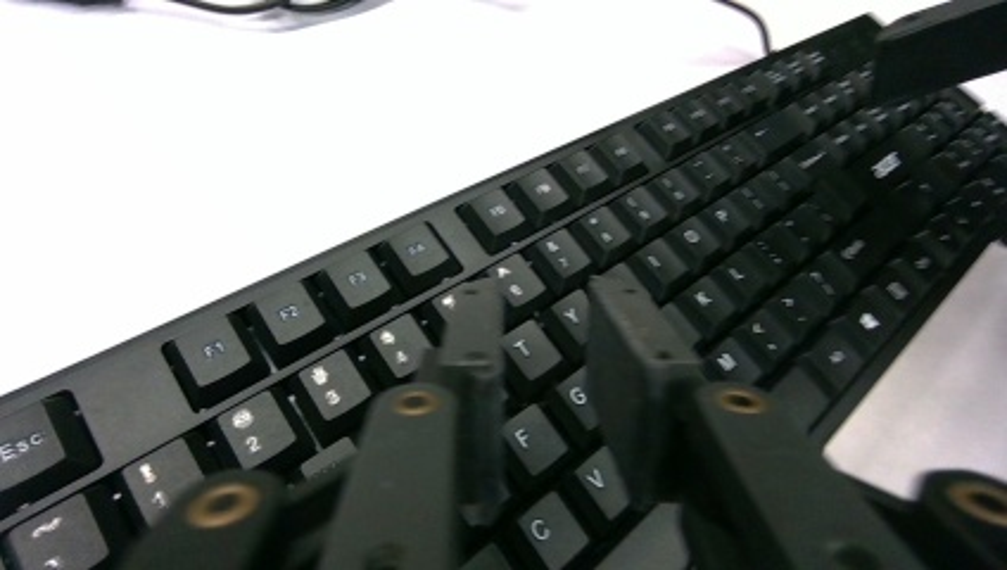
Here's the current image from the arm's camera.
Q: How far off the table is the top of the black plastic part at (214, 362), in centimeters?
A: 2 cm
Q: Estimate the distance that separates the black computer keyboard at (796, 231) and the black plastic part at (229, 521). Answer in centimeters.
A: 20 cm
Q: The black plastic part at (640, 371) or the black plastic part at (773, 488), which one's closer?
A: The black plastic part at (773, 488)
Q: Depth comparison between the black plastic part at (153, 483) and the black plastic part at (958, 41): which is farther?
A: The black plastic part at (958, 41)
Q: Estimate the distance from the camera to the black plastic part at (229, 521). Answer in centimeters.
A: 7 cm
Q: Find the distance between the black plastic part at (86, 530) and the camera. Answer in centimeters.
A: 10 cm
